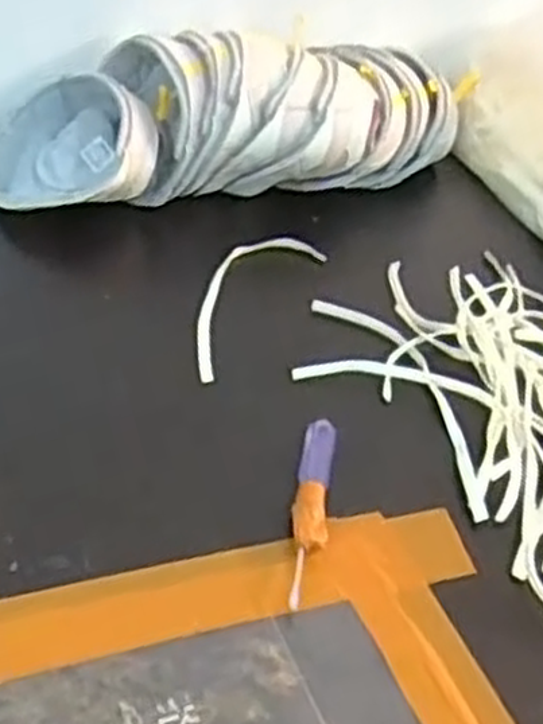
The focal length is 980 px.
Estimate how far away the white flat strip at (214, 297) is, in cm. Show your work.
Opposite edges: (320, 251), (199, 380)
True span across the view ≈ 11.5 cm
Apparent span = √((320 - 199)² + (380 - 251)²) = 177 px
Distance = focal length · true span / apparent span = 980 · 11.5 / 177 = 63.7 cm
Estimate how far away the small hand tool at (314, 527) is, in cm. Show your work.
Opposite edges: (315, 420), (298, 610)
True span across the view ≈ 9.6 cm
Apparent span = √((315 - 298)² + (610 - 420)²) = 191 px
Distance = focal length · true span / apparent span = 980 · 9.6 / 191 = 49.3 cm
